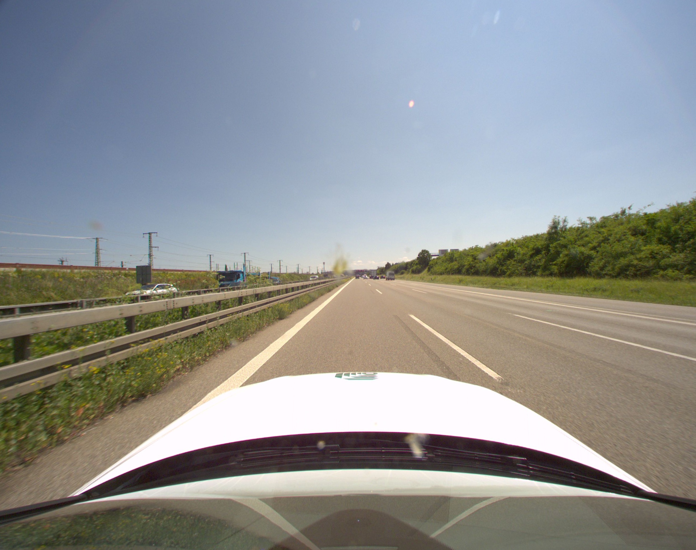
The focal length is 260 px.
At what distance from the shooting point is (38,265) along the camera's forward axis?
28.5m

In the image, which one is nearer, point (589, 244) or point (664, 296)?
point (664, 296)

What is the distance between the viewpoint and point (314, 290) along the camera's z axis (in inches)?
751

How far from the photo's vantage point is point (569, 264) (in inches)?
1035

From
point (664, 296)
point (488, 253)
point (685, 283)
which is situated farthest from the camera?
point (488, 253)

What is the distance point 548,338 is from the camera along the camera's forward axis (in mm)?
5941

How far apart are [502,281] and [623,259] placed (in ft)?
40.2

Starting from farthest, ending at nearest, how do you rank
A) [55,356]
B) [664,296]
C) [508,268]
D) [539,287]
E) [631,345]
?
1. [508,268]
2. [539,287]
3. [664,296]
4. [631,345]
5. [55,356]

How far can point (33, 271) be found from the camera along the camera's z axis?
26872 millimetres

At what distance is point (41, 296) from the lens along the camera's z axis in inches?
869

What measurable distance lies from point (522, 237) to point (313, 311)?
4293 centimetres

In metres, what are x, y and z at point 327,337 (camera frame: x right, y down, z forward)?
(-0.63, 1.55, 6.43)

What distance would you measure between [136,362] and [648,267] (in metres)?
29.4

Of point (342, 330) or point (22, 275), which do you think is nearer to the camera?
point (342, 330)

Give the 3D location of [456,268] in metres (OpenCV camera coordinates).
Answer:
(22.11, -1.07, 55.35)

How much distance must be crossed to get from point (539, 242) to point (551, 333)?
113 ft

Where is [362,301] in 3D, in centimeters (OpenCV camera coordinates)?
(58, 163, 1526)

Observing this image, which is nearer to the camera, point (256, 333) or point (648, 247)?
point (256, 333)

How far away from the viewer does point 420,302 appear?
47.0 ft

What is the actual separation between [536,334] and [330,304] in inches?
381

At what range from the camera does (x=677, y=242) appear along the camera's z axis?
19115 millimetres

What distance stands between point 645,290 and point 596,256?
10.6m

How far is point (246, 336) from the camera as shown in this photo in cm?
644
